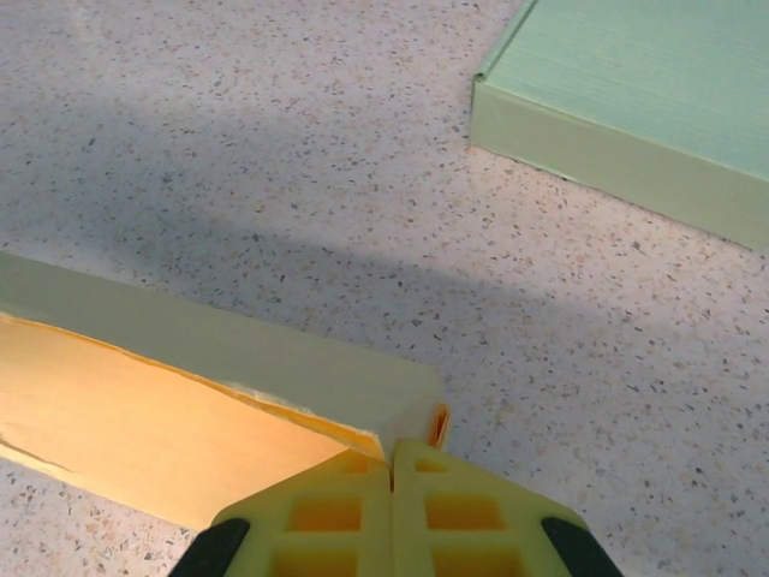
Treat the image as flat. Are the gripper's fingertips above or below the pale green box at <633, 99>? below
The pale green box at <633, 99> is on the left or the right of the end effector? right
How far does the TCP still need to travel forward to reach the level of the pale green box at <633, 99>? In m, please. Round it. 0.15 meters
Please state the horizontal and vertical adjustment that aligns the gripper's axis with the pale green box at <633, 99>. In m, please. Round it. 0.11 meters to the right, 0.06 meters up
